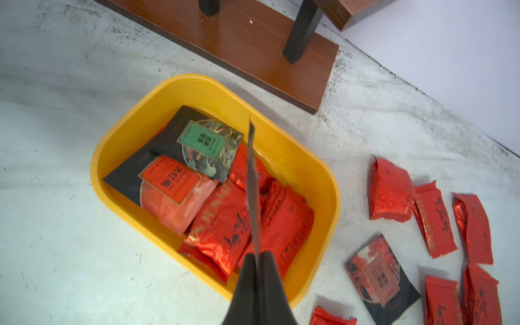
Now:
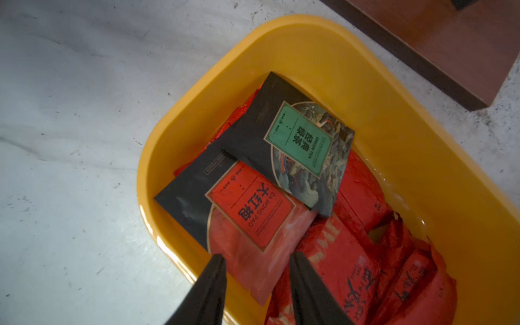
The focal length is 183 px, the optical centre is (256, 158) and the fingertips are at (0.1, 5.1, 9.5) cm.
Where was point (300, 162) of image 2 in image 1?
[202, 152]
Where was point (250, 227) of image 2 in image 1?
[169, 191]
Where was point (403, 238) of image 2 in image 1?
[276, 189]
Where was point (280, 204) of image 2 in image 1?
[190, 177]
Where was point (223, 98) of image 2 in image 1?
[148, 121]
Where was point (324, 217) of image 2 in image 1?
[222, 182]
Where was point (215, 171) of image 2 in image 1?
[144, 162]
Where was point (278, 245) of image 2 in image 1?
[190, 201]
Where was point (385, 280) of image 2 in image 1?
[265, 213]
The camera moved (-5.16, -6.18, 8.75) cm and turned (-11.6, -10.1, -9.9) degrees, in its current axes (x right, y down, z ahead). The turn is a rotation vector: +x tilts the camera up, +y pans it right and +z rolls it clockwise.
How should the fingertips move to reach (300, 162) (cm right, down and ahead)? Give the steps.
In image 1: (202, 152)
Lens distortion: small
Without the rotation = (202, 152) rotated by (11.6, 10.1, 9.9) degrees = (239, 109)
Parallax in x = 239 - 300 = -61 px
Pixels from centre = 239 - 256 = -17 px
Depth = (focal length × move right - pixels from centre × move ahead) / parallax = (183 × (-5.16) - (-17) × 8.75) / (-61) = (-944.28 - (-148.75)) / (-61) = -795.53 / (-61) = 13.0 cm
Right of the camera = (x - centre x) × depth / focal length = (300 - 256) × 13.0 / 183 = 3.1 cm
Down from the camera = (y - centre y) × depth / focal length = (162 - 158) × 13.0 / 183 = 0.3 cm
Offset = (right, down, depth) - fingertips = (3.1, 0.3, 13.0) - (0.1, 5.1, 9.5) = (3.0, -4.8, 3.5) cm
Between the fingers? no
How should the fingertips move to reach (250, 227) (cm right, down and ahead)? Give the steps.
In image 1: (169, 191)
Lens distortion: small
Without the rotation = (169, 191) rotated by (11.6, 10.1, 9.9) degrees = (205, 141)
Parallax in y = 141 - 227 = -86 px
Pixels from centre = 141 - 158 = -17 px
Depth = (focal length × move down - pixels from centre × move ahead) / parallax = (183 × (-6.18) - (-17) × 8.75) / (-86) = (-1130.94 - (-148.75)) / (-86) = -982.19 / (-86) = 11.4 cm
Right of the camera ≈ -0.4 cm
Down from the camera ≈ 4.0 cm
Offset = (right, down, depth) - fingertips = (-0.4, 4.0, 11.4) - (0.1, 5.1, 9.5) = (-0.5, -1.1, 1.9) cm
Between the fingers? no
